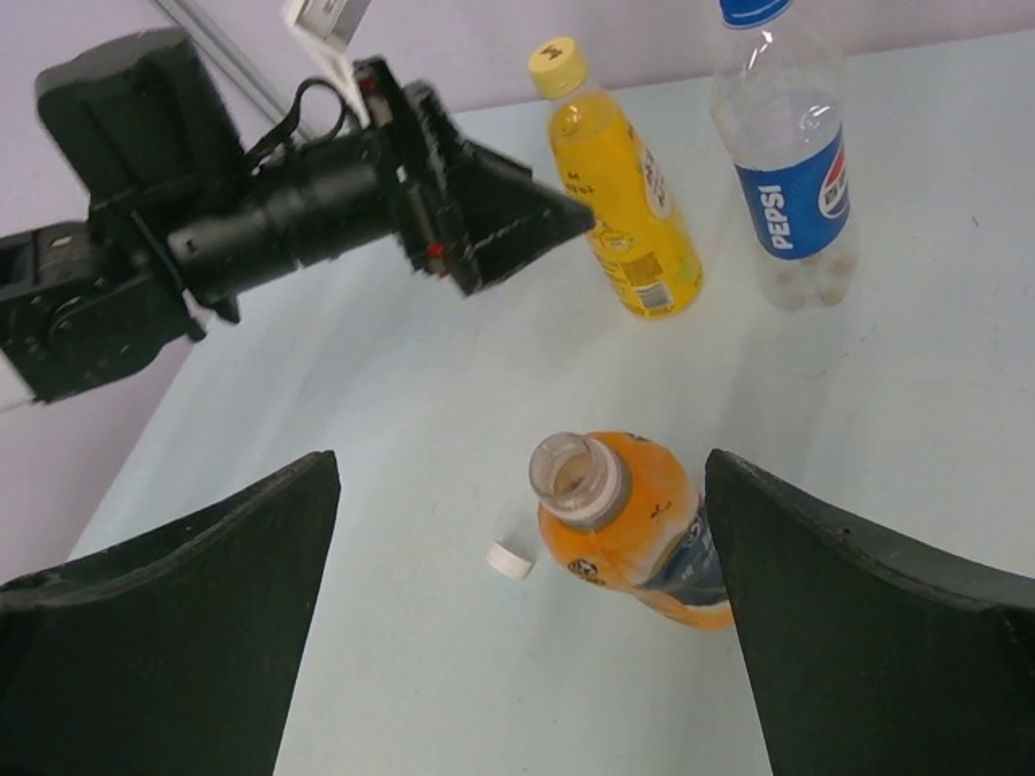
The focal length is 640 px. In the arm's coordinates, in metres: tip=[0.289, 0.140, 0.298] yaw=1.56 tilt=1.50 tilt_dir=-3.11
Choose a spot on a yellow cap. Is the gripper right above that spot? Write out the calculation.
Yellow cap: pixel (558, 68)
Spot straight below the gripper: (750, 672)
Gap right in the picture ≈ -0.004 m
Gap up in the picture ≈ 0.259 m
Picture right, in the arm's axes = (cos(yaw), sin(yaw)) = (cos(1.56), sin(1.56)) = (0.011, 1.000)
Picture up, in the arm's axes = (-sin(yaw), cos(yaw)) = (-1.000, 0.011)
Move = gap right · picture right + gap up · picture up = -0.004 · (0.011, 1.000) + 0.259 · (-1.000, 0.011) = (-0.259, -0.001) m
Target = tip + move = (0.289, 0.140) + (-0.259, -0.001) = (0.030, 0.139) m
Length of the move = √((-0.259)² + (-0.001)²) = 0.259 m
Lined up (within 0.02 m)? 0.259 ≥ 0.02, so no
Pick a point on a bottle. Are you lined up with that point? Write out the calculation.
Bottle: pixel (641, 243)
Spot straight below the gripper: (750, 672)
Gap right in the picture ≈ -0.003 m
Gap up in the picture ≈ 0.249 m
Picture right, in the arm's axes = (cos(yaw), sin(yaw)) = (cos(1.56), sin(1.56)) = (0.011, 1.000)
Picture up, in the arm's axes = (-sin(yaw), cos(yaw)) = (-1.000, 0.011)
Move = gap right · picture right + gap up · picture up = -0.003 · (0.011, 1.000) + 0.249 · (-1.000, 0.011) = (-0.249, 0.000) m
Target = tip + move = (0.289, 0.140) + (-0.249, 0.000) = (0.040, 0.140) m
Length of the move = √((-0.249)² + 0.000²) = 0.249 m
Lined up (within 0.02 m)? 0.249 ≥ 0.02, so no
